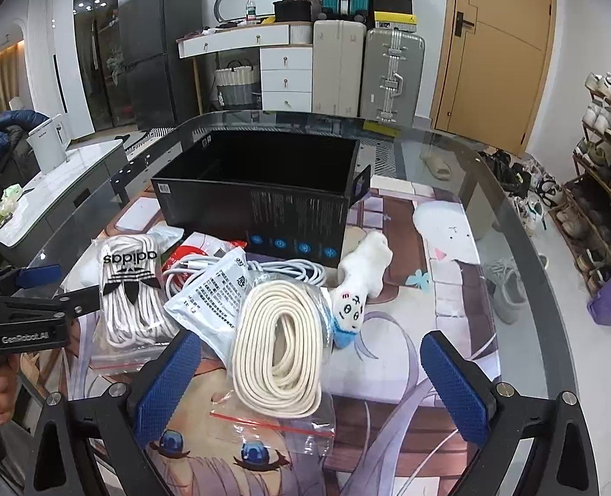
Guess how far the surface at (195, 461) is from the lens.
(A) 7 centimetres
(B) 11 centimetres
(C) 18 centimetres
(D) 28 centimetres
B

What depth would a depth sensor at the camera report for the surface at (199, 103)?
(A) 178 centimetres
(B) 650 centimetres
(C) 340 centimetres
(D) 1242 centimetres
A

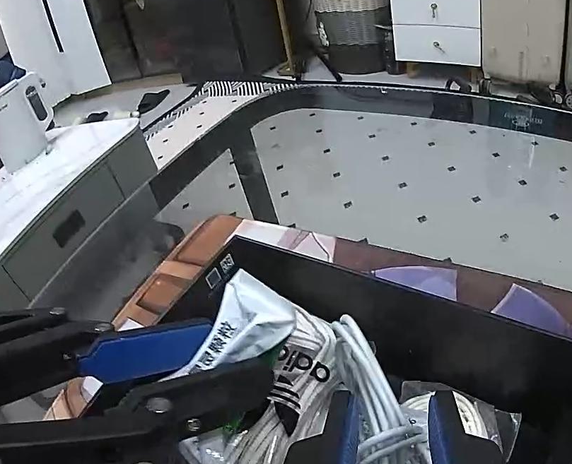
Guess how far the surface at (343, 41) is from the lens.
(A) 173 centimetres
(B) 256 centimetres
A

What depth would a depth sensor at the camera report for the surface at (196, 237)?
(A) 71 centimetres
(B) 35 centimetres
B

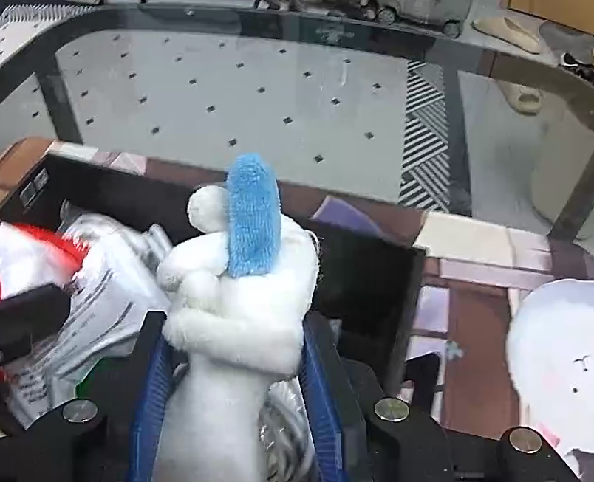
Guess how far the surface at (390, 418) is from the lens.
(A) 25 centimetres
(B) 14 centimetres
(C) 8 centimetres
C

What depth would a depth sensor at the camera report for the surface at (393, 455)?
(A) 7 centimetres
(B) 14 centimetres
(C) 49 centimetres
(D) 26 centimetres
A

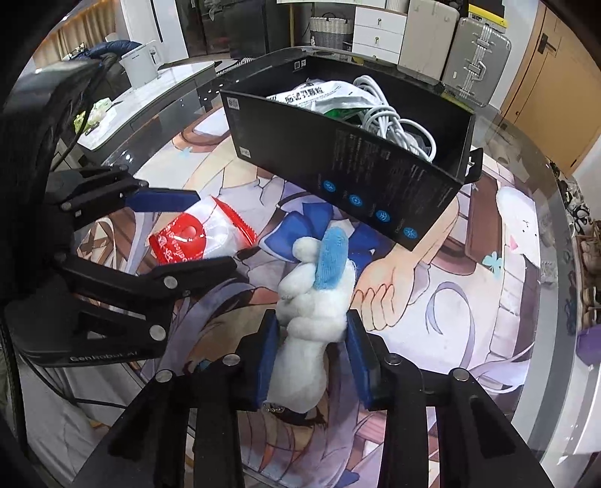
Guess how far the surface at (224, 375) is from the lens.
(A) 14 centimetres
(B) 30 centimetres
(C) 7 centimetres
C

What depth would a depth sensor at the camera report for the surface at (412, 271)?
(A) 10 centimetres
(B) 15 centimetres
B

